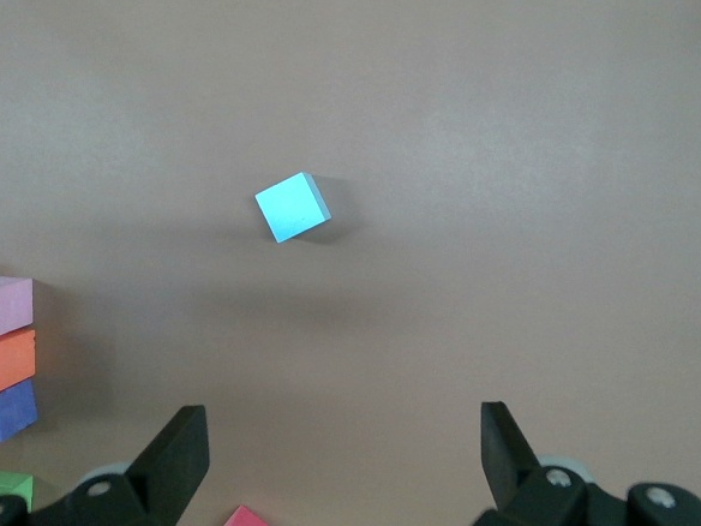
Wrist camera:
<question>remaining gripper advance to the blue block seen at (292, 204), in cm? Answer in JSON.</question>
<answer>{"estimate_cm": 35.2}</answer>
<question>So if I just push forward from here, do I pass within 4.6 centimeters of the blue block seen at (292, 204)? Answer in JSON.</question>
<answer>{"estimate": false}</answer>
